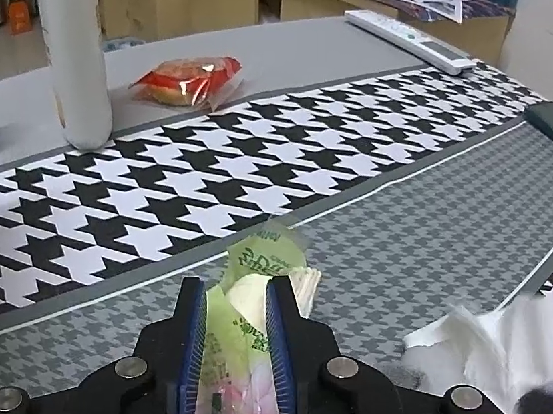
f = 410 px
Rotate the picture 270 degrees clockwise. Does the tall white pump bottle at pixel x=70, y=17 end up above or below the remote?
below
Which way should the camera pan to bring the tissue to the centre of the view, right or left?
right
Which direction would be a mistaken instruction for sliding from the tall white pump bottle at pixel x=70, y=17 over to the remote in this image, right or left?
left
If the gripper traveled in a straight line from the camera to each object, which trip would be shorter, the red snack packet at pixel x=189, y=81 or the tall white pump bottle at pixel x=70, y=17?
the tall white pump bottle
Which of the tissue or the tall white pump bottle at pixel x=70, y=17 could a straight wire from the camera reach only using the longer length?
the tall white pump bottle
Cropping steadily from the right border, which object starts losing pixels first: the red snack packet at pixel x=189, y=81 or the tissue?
the tissue
